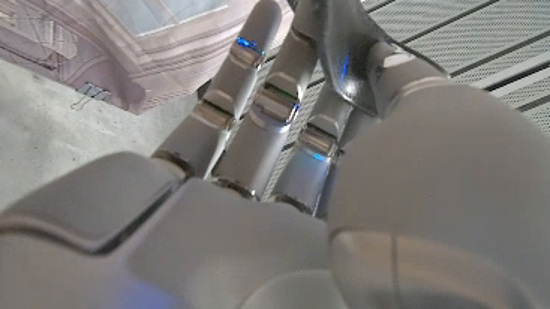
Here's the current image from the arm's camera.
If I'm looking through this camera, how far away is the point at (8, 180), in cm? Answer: 63.9 cm
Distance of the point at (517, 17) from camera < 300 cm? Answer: yes
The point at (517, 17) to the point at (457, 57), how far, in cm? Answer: 24.8 cm
